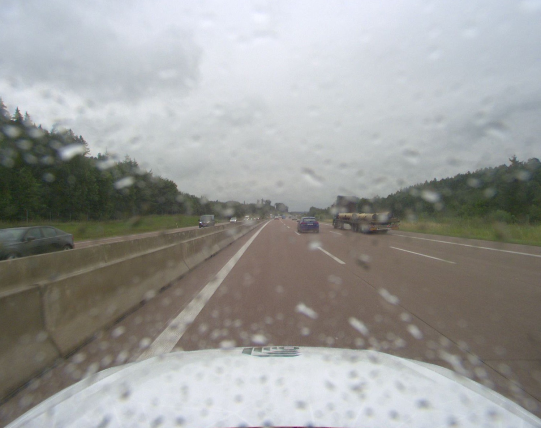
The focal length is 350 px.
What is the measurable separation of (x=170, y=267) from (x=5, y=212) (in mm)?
46613

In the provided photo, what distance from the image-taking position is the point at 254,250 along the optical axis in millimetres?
15970

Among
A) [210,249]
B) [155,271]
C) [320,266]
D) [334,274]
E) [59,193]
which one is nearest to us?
[155,271]

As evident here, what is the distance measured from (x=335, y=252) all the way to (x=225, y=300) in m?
9.09

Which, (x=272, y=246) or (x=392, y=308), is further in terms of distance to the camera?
(x=272, y=246)

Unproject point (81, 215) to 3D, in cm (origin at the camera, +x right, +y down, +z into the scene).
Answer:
(-3293, 35, 6071)

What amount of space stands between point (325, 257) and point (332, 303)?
264 inches

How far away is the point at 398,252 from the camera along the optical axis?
1437 cm

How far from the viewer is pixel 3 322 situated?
318 centimetres

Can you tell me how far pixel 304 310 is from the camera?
5777 millimetres

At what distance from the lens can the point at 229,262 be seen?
465 inches

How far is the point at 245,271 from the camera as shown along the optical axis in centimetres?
970

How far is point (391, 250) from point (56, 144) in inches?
2349

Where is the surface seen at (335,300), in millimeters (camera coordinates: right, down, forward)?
(1184, 1550, 6344)

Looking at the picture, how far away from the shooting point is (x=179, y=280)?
8.41m

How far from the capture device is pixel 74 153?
5824 centimetres

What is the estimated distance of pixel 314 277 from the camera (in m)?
8.79

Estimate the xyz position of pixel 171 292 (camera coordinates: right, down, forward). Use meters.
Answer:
(-2.00, 1.58, 7.12)

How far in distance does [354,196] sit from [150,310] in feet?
121

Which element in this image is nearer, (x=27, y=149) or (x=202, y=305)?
(x=202, y=305)

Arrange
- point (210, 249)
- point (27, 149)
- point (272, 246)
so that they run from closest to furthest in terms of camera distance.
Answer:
point (210, 249)
point (272, 246)
point (27, 149)

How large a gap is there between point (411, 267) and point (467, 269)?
1408mm

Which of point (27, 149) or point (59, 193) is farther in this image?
point (59, 193)
